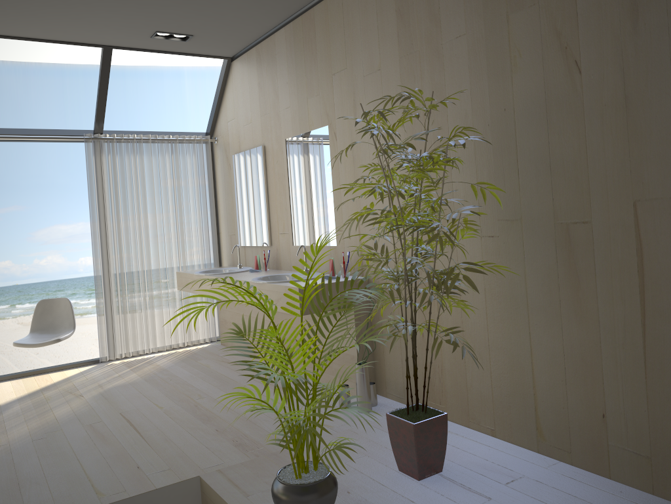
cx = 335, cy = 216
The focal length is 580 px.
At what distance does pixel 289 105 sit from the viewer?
4.59m

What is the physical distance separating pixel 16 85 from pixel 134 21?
38.5ft

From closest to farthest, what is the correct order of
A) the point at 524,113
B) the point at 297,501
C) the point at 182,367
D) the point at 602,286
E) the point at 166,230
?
the point at 297,501
the point at 602,286
the point at 524,113
the point at 182,367
the point at 166,230

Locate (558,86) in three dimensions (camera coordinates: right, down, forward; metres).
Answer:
(0.98, -0.57, 2.55)

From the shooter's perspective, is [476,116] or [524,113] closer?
[524,113]

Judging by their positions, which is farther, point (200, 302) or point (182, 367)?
point (182, 367)

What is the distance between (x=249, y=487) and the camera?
261cm

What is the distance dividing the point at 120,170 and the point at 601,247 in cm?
437

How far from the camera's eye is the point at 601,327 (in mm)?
2447

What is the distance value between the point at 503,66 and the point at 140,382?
357cm

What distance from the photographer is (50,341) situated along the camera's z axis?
4504 mm

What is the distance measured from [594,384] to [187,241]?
418 cm

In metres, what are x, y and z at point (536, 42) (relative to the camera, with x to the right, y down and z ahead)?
(0.91, -0.79, 2.63)

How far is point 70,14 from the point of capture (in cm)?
411

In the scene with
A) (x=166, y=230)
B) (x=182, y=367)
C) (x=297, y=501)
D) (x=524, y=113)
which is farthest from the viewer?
(x=166, y=230)

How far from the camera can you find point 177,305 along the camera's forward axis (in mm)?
5686

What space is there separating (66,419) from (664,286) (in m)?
3.55

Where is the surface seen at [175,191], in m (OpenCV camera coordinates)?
(-1.58, -0.25, 5.71)

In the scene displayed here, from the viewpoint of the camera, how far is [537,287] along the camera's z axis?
271cm

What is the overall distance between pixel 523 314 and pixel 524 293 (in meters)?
0.10

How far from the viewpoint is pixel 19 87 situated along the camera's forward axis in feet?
46.5

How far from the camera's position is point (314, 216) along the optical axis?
14.4 ft
